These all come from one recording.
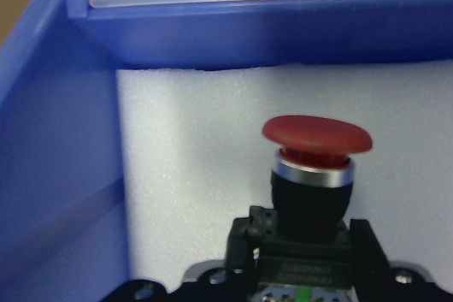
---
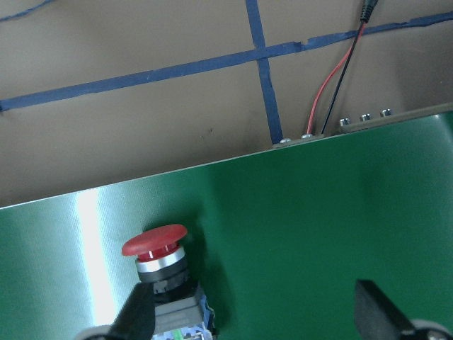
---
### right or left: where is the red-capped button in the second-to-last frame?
Right.

